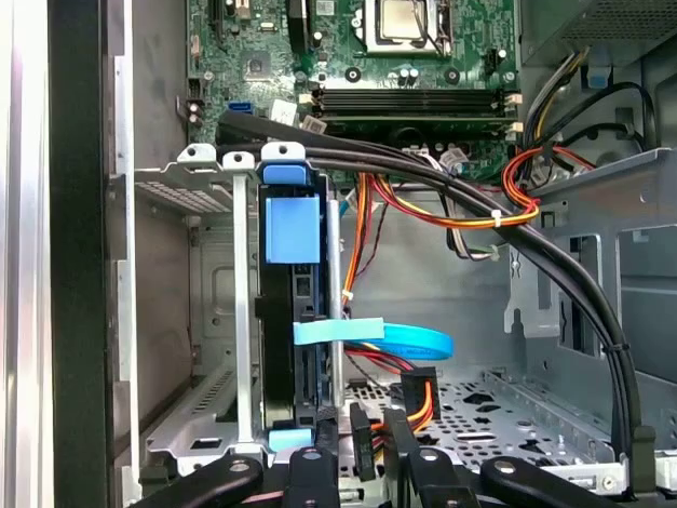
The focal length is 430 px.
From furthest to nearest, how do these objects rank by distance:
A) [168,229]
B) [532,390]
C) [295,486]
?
1. [532,390]
2. [168,229]
3. [295,486]

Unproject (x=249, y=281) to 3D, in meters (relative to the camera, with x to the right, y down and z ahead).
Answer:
(-0.036, 0.011, 0.175)

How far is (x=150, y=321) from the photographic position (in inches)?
9.03

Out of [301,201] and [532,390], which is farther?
[532,390]

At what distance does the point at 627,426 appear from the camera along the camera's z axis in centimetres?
18.7

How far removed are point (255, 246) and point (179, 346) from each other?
0.132m

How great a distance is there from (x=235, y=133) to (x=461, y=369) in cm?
23.7

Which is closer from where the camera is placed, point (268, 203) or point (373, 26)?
point (268, 203)

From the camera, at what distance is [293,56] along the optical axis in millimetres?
314

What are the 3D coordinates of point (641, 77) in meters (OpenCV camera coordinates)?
(0.243, -0.141, 0.340)

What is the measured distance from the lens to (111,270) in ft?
0.508

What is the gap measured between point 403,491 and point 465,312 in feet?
0.768

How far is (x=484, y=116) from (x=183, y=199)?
0.222 m

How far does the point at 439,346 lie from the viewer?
6.83 inches

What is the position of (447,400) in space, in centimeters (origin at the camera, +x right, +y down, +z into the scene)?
(7.2, 9.7, 28.1)

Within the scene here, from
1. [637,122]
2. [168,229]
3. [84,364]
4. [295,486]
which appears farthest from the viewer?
[637,122]

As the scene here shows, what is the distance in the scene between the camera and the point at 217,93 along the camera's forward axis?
31.0 centimetres

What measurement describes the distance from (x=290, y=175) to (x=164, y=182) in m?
0.062

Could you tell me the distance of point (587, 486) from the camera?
163 millimetres

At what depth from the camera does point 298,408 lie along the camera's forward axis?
6.82 inches

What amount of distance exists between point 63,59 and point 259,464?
15.1cm

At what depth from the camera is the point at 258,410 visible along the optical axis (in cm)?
17.5

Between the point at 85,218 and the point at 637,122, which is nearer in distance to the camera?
the point at 85,218
